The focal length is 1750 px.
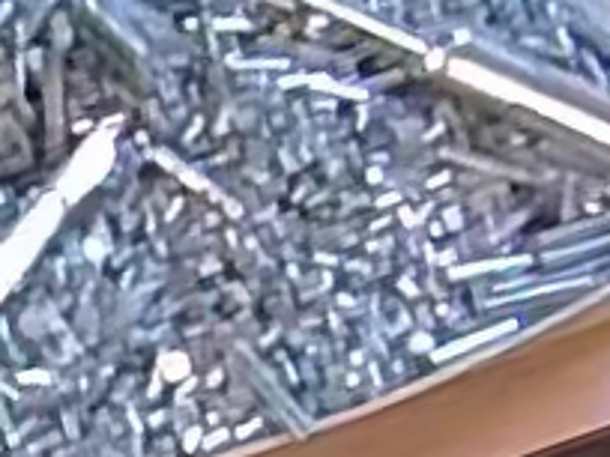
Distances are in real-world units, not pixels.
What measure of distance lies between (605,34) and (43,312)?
195 millimetres

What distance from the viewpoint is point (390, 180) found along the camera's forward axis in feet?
1.531

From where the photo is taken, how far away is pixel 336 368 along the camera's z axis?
424 mm

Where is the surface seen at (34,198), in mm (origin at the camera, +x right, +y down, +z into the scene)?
(-66, -7, 421)

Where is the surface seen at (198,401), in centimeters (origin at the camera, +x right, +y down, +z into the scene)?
(-2.5, 4.1, 41.0)

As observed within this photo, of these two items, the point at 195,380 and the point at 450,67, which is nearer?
the point at 195,380

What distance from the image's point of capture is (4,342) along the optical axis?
0.399m

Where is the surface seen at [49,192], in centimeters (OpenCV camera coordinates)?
(-6.2, -0.9, 42.1)

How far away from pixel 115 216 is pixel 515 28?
0.471ft

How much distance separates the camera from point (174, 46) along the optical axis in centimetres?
47.1

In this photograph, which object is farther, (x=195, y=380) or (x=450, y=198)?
(x=450, y=198)

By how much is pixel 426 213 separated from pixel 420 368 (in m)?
0.049

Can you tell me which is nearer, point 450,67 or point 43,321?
point 43,321

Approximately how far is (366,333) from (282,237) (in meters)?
0.034

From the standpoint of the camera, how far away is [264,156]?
1.498ft

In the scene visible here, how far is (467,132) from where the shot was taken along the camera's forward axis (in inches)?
18.91

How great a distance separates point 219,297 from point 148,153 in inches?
1.75

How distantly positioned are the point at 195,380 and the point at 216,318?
0.020m

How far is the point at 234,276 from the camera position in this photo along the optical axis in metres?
0.437

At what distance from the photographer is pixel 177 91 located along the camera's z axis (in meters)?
0.461

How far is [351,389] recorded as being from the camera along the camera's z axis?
0.418m
